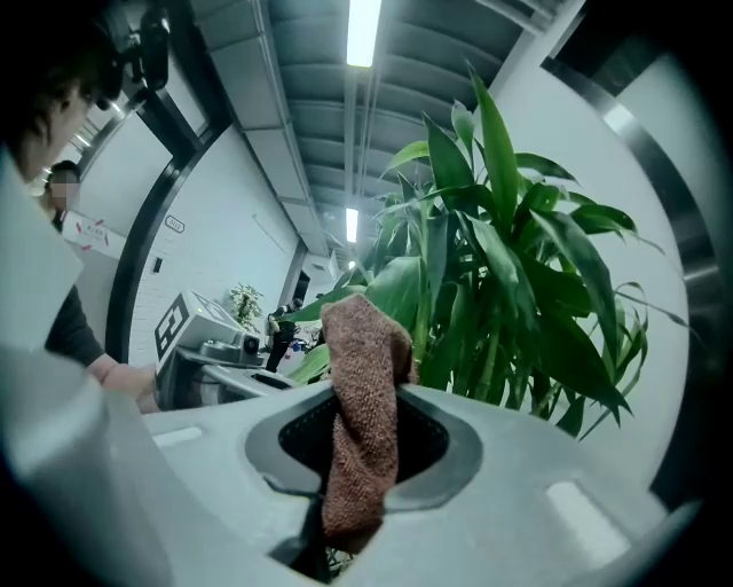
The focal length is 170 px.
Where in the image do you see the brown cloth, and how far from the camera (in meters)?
[362,344], 0.086 meters

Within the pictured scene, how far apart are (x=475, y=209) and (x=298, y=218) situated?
11.342 ft

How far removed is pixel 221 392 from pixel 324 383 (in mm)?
88

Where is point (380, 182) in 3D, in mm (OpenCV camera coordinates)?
(170, -1603, 2192)

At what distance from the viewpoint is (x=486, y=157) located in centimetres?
13.9

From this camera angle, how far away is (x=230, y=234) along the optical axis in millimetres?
2047

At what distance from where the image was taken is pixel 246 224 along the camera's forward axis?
2310mm

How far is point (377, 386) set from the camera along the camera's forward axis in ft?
0.253

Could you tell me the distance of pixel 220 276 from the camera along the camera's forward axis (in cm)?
204.4

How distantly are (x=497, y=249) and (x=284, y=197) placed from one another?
123.10 inches

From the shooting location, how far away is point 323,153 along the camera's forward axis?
1857mm

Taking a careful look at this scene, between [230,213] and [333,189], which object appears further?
[333,189]

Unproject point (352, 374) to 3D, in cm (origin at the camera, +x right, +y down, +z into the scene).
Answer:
(-0.8, 3.7, 7.8)

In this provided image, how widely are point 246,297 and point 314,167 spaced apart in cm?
220.0

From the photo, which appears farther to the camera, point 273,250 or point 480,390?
point 273,250

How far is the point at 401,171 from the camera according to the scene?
1927 millimetres

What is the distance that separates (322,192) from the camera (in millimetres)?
2597

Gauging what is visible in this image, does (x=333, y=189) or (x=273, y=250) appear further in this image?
(x=273, y=250)
